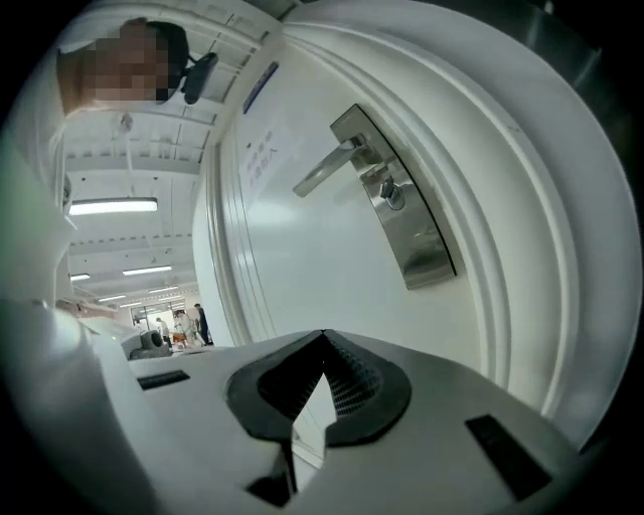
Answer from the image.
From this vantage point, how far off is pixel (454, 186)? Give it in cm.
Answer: Its depth is about 12.7 centimetres.
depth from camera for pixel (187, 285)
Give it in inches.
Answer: Approximately 164.5 inches.
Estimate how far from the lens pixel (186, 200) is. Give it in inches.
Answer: Around 75.0 inches.
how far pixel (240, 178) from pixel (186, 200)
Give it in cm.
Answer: I'd say 239.3 centimetres.
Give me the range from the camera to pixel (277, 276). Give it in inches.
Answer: Approximately 16.5 inches.
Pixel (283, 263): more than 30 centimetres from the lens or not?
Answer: yes
